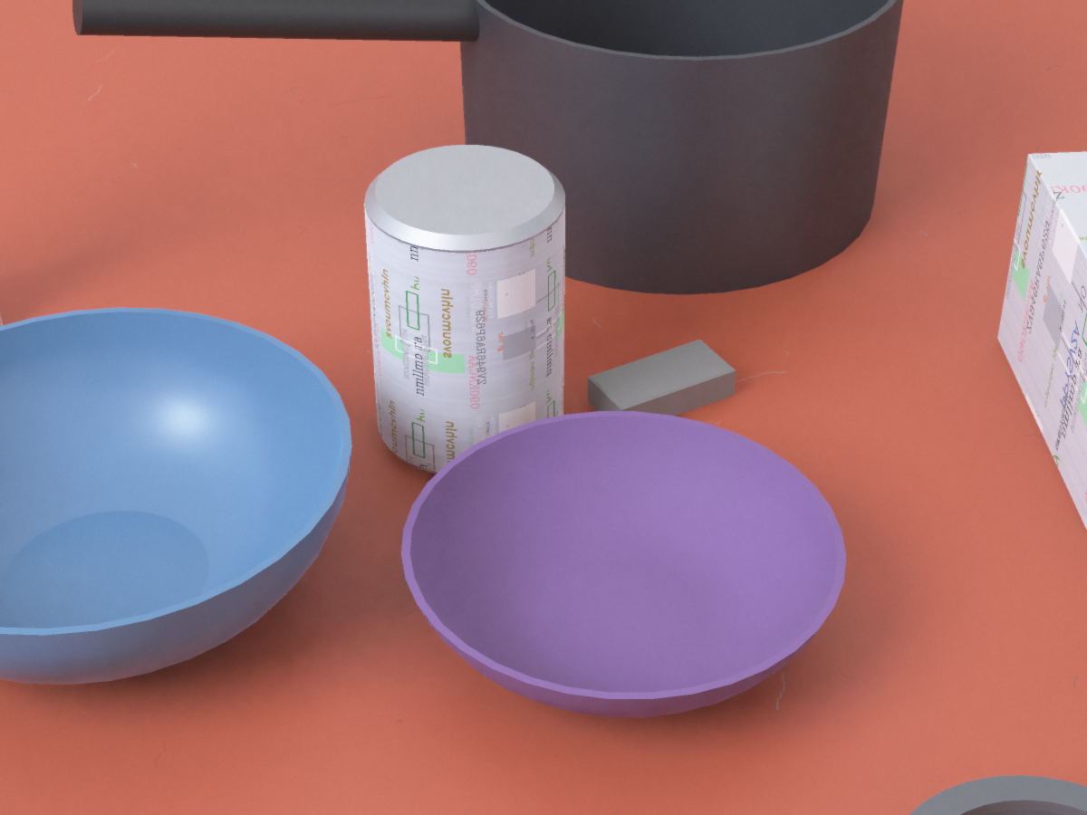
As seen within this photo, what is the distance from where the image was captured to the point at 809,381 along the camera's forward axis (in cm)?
82.0

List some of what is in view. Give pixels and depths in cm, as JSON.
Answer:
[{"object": "block", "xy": [664, 382], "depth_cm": 79.5}]

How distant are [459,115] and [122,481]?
329 mm

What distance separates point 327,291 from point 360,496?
146 mm

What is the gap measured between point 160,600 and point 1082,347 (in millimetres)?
350

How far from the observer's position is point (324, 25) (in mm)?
826

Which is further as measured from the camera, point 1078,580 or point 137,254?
point 137,254

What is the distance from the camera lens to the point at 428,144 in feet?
3.223

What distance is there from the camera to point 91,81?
1037 millimetres

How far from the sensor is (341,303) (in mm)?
867

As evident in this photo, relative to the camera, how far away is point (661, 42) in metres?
1.010

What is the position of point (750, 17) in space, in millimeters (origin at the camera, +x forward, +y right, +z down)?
(992, 103, -195)

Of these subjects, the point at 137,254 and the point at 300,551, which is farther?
the point at 137,254

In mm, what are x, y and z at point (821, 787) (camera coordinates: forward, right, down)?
(639, 89, 122)

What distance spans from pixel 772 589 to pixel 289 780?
0.181m

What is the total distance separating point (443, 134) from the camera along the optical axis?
99.1 cm

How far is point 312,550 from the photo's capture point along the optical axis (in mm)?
658
